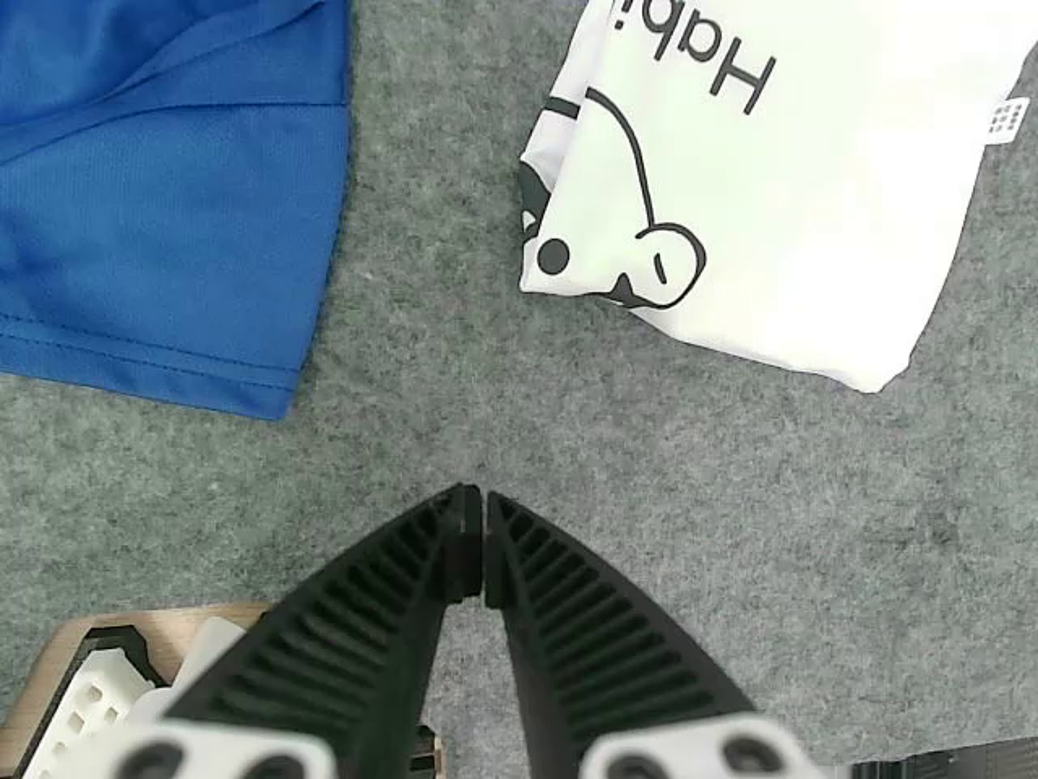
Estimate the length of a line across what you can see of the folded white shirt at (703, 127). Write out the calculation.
True size ≈ 14.1 cm
Endpoints: (554, 86), (968, 201)
Size in the image = √((968 − 554)² + (201 − 86)²) = 430 px
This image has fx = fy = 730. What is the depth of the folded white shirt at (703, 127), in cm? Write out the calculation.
Distance = focal length × true size / size in the image = 730 × 14.1 / 430 = 23.9 cm
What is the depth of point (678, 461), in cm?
27.4
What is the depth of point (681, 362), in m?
0.268
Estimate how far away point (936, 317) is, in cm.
28.5
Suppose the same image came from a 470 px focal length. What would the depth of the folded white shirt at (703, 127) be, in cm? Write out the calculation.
Distance = focal length × true size / size in the image = 470 × 14.1 / 430 = 15.4 cm
